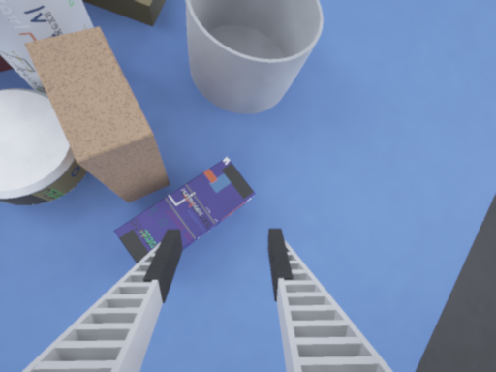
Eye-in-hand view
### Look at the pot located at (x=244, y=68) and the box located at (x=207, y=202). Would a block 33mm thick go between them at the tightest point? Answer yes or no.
Yes.

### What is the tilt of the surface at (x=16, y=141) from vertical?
90°.

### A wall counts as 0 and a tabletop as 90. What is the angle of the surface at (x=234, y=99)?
2°.

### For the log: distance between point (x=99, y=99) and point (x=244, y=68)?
109mm.

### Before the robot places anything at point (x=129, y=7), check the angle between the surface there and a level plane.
90°.

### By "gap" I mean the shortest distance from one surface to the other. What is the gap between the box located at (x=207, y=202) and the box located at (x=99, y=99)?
16mm.

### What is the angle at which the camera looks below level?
71°.

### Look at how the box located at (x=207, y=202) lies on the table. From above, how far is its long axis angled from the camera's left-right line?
38°.

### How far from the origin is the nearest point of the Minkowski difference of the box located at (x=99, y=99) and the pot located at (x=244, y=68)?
65mm.

